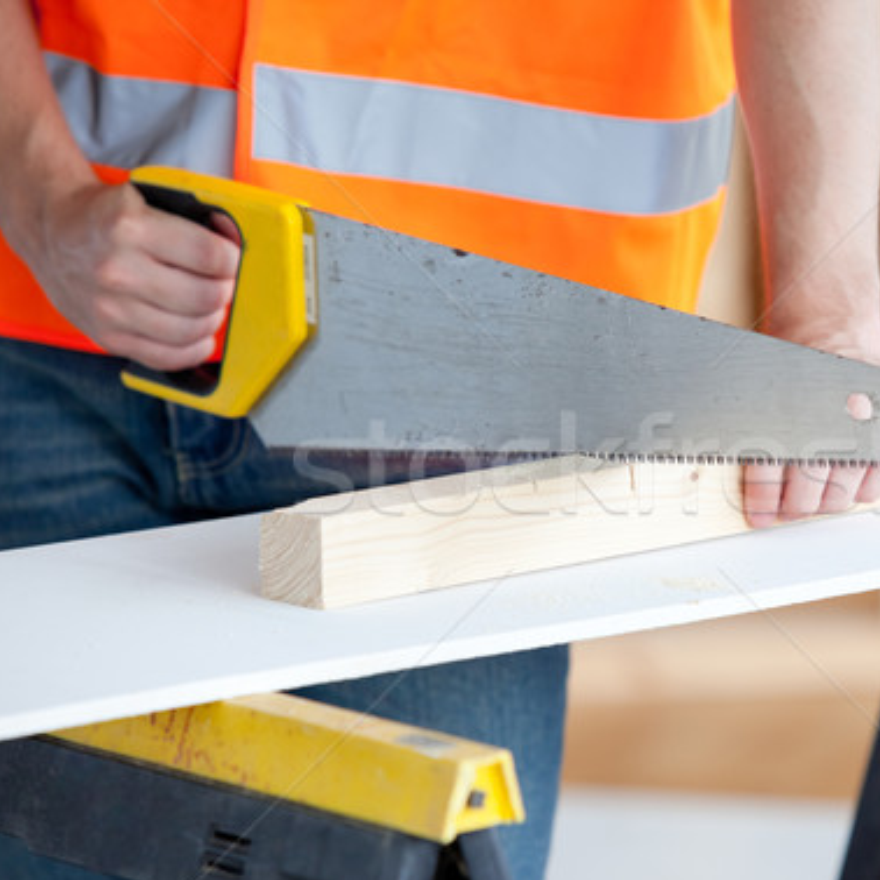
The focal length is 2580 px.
distance from camera to the silver reflective stripe on vest seen at 490,140? Roughly is fine. Tell me briefly.
Roughly 1.4 meters from the viewpoint.
Does a 0.068 meters opening suffice to grasp the silver reflective stripe on vest seen at 490,140 across its width? (Y/N)
Y
Guess how far the hand saw is from the lens. Roughly is fine. Tell me briefly.
That's 1.3 meters.
Estimate depth: the wooden board seen at 576,515. Roughly is fine. Tell me briefly.
1.3 meters or so.
